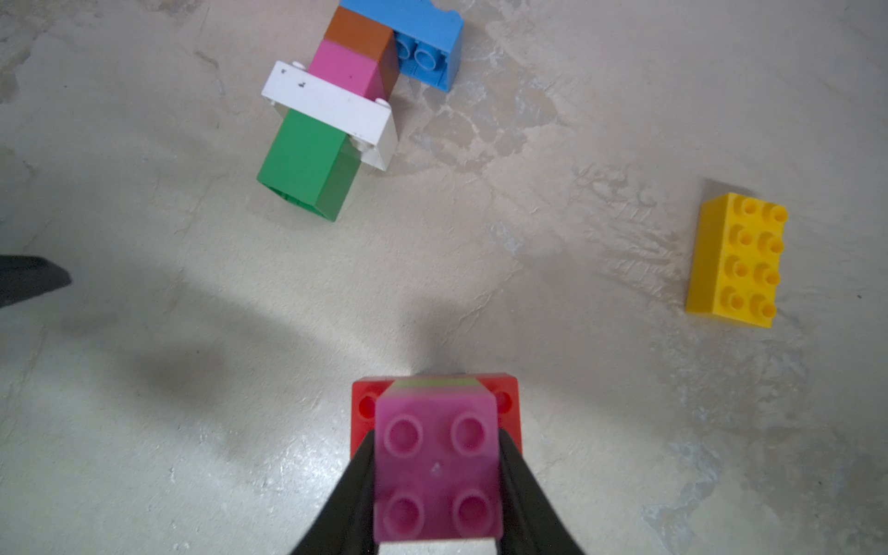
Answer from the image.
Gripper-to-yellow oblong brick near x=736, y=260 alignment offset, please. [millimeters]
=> Slide 157 mm right and 20 mm up.
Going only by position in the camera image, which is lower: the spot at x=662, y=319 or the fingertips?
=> The fingertips are lower in the camera image.
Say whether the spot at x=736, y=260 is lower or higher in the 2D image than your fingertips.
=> In the 2D image, the spot at x=736, y=260 appears higher than the fingertips.
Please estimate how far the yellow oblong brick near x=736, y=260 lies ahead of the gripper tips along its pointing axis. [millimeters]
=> It's 91 mm.
